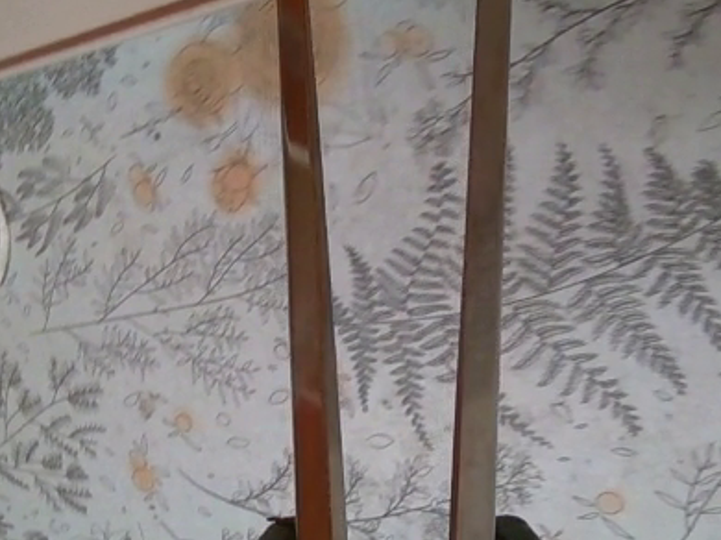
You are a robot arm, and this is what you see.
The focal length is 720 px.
Can you estimate how far point x=549, y=539 is from point x=385, y=478?
a: 2.0 cm b: 6.3 cm c: 1.2 cm d: 3.6 cm
b
Which one is closer up, point x=135, y=302 or point x=703, y=272?
a: point x=135, y=302 b: point x=703, y=272
b
So how far away from us is point x=542, y=492 in this picture?
a: 23.7 cm b: 94.9 cm c: 11.8 cm d: 47.4 cm
a
At what distance from the camera does point x=4, y=359 appear?
a: 72.1 cm b: 147.1 cm c: 35.4 cm
c
Tell me the distance from the camera to point x=385, y=478.
a: 13.7 cm b: 26.5 cm
b
